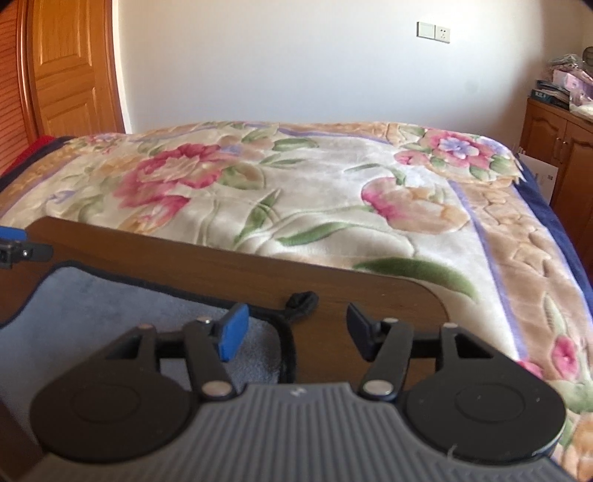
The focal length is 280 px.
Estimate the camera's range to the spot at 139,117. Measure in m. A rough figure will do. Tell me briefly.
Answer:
The distance between the lens and the spot at 139,117 is 1.50 meters.
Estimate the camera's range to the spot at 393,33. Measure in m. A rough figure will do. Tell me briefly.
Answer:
The distance between the lens and the spot at 393,33 is 0.96 meters.
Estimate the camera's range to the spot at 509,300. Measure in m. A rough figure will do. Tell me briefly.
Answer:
The distance between the lens and the spot at 509,300 is 0.22 meters.
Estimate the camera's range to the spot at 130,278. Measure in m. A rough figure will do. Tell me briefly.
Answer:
The distance between the lens and the spot at 130,278 is 0.23 meters.
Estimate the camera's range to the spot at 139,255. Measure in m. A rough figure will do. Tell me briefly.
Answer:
The distance between the lens and the spot at 139,255 is 0.27 meters.
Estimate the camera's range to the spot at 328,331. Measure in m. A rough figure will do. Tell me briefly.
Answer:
The distance between the lens and the spot at 328,331 is 0.20 meters.
